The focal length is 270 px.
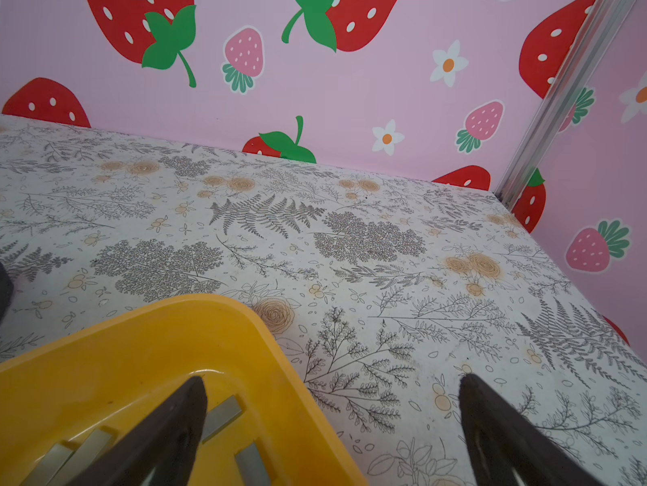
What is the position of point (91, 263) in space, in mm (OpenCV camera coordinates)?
(-227, 19, 275)

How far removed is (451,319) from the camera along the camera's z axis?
0.913 ft

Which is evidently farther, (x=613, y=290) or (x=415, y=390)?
(x=613, y=290)

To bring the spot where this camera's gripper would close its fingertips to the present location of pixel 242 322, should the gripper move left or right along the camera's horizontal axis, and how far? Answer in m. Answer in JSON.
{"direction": "left", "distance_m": 0.054}

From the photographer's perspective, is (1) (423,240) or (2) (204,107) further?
(2) (204,107)

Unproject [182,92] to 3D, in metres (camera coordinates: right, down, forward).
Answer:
(-0.256, -0.256, 0.497)

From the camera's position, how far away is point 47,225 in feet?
1.00

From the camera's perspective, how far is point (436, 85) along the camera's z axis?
18.51 inches

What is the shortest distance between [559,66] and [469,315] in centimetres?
46.1

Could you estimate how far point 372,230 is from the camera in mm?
379

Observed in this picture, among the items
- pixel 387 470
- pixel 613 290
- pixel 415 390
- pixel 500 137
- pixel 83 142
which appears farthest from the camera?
pixel 500 137

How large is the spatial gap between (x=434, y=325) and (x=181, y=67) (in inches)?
21.59

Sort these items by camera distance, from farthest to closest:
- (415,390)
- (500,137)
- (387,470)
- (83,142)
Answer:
(500,137) → (83,142) → (415,390) → (387,470)

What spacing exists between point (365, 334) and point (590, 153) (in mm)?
459

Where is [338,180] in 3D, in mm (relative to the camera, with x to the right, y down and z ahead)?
(28, -103, 480)

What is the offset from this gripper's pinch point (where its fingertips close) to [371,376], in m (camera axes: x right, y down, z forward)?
(0.037, 0.054, 0.128)

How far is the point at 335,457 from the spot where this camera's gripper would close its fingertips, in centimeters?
5.0

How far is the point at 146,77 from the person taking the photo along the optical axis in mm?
488

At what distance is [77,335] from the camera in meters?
0.15

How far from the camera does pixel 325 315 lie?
26.3cm

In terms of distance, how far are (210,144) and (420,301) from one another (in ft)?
1.59

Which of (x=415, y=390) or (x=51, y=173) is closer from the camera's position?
(x=415, y=390)

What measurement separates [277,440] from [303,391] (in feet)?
0.18

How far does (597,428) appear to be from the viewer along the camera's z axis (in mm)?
214

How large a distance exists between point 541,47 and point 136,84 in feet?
2.30

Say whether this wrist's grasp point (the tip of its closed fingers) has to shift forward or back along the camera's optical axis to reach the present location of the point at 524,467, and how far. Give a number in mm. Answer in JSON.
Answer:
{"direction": "back", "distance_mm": 32}

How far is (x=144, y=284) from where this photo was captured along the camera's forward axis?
26.4cm
